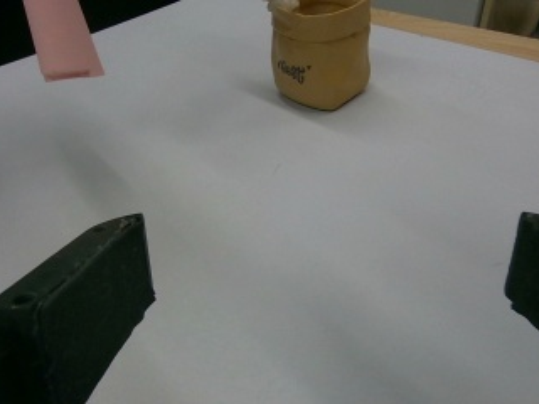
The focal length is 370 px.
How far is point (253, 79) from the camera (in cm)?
36.3
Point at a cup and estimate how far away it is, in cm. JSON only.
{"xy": [320, 51], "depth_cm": 26.8}
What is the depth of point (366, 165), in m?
0.249
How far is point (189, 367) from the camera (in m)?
0.165
